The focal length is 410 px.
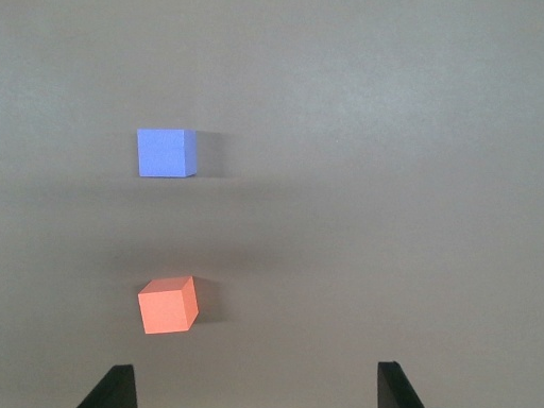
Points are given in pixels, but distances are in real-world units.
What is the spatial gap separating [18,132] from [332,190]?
0.454 metres

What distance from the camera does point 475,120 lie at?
0.551 meters

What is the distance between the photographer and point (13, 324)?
653 mm

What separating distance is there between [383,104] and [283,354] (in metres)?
0.399

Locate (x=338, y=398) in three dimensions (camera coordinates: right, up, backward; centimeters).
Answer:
(10.6, -31.1, -63.8)

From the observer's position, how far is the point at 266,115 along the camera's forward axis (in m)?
0.569

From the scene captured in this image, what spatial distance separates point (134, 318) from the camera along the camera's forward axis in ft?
2.089

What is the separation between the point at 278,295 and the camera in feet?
2.015

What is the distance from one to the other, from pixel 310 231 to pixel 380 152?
5.81 inches

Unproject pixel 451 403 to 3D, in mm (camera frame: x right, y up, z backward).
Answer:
(284, -315, -626)

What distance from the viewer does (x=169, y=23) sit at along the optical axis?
55.8 cm

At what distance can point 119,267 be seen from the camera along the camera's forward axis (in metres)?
0.623

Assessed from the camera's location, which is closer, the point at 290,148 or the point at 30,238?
the point at 290,148

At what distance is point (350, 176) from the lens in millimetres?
576

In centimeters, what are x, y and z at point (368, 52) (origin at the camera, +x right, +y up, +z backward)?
(12.7, 20.0, -54.6)

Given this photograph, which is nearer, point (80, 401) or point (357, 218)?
point (357, 218)

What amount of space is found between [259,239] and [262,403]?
10.74 inches

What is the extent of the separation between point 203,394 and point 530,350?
515 millimetres

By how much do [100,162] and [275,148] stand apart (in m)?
0.252

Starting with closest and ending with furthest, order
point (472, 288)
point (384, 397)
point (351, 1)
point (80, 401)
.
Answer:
point (384, 397)
point (351, 1)
point (472, 288)
point (80, 401)

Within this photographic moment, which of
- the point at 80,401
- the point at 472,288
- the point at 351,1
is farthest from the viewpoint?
the point at 80,401

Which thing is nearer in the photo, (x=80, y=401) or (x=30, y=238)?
(x=30, y=238)

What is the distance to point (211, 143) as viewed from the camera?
58.1cm
